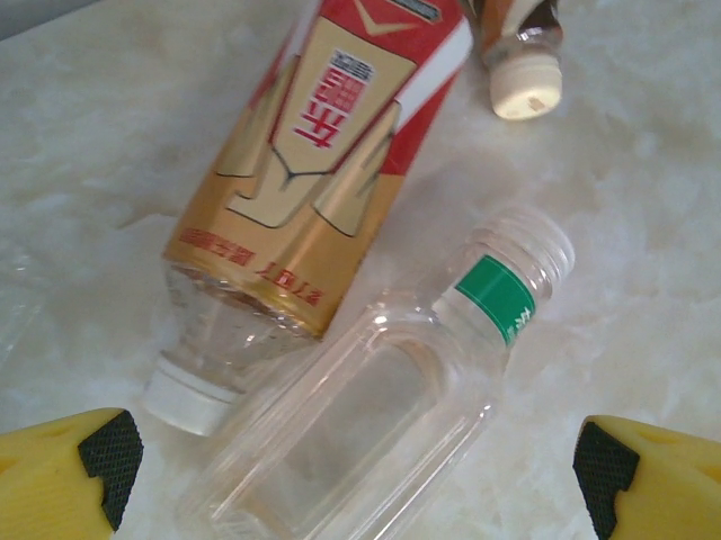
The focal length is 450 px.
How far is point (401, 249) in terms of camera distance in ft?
0.681

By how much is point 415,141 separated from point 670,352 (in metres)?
0.163

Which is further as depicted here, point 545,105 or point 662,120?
point 662,120

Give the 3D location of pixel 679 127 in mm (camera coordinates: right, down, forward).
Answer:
(180, -80, 241)

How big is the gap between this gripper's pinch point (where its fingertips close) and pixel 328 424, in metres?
0.098

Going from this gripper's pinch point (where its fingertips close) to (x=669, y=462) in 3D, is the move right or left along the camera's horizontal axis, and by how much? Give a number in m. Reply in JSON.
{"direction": "right", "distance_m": 0.049}

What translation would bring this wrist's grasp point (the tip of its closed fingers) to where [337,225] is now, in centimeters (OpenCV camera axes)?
(-0.6, -5.0, 4.9)

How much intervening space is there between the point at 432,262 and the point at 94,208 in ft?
0.509

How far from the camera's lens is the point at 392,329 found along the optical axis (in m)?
0.198

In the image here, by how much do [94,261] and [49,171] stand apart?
0.159 ft

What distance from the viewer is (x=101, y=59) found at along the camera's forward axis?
21.4 cm

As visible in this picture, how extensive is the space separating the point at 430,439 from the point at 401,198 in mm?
110

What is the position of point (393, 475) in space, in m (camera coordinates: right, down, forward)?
(0.017, 0.084, 0.184)

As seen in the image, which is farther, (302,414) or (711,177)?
(711,177)

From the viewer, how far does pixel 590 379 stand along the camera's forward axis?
203mm

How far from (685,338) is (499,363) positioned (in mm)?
96

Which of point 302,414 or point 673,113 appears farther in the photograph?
point 673,113

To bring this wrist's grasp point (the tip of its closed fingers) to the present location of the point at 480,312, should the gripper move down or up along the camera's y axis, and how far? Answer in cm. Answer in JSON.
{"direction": "up", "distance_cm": 2.1}

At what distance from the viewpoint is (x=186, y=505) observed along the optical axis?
173 mm

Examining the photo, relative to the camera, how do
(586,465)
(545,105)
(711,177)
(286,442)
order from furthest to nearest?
(711,177), (545,105), (286,442), (586,465)

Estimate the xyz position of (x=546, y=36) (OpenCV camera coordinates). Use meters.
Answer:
(0.090, -0.111, 0.204)

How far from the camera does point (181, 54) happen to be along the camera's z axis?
0.219 meters

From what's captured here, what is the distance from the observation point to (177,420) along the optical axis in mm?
139

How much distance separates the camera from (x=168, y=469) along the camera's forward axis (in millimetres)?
176

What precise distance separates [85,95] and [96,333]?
11.5 cm

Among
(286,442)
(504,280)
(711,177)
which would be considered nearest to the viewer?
(504,280)

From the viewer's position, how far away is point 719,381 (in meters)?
0.209
